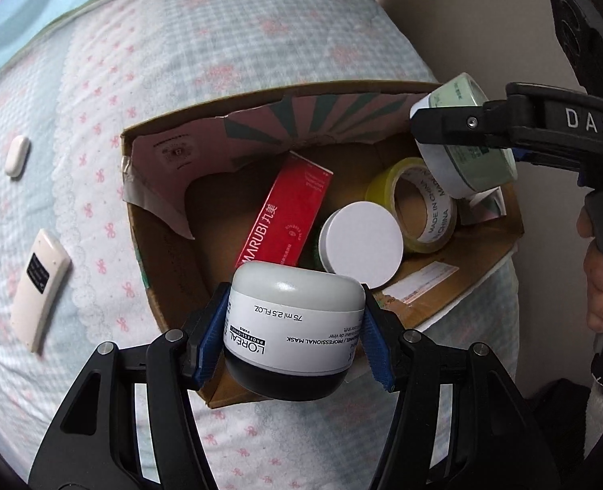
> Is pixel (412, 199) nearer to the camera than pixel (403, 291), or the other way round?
pixel (403, 291)
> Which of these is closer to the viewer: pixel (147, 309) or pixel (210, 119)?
pixel (210, 119)
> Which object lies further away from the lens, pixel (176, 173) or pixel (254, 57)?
pixel (254, 57)
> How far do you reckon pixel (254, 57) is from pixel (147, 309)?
approx. 0.298 meters
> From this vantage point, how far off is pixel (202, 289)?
approx. 0.188 meters
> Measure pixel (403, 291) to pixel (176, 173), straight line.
approx. 0.200 meters
